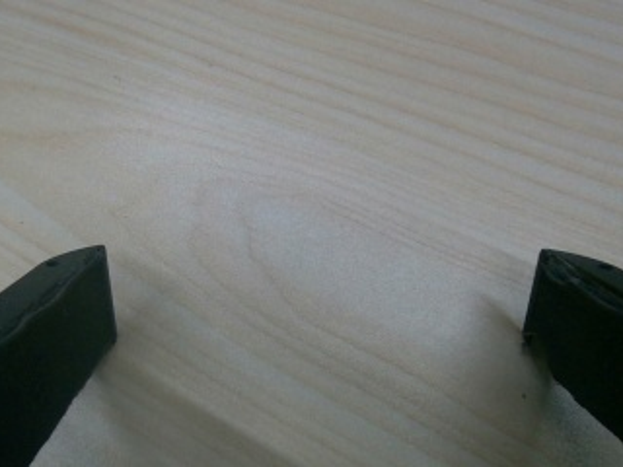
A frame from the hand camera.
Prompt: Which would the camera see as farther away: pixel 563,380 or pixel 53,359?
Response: pixel 563,380

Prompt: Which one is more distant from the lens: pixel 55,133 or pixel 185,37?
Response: pixel 185,37

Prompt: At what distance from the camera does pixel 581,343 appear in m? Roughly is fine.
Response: 0.08

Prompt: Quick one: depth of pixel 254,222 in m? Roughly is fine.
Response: 0.11

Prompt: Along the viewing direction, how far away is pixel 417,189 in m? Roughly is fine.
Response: 0.12

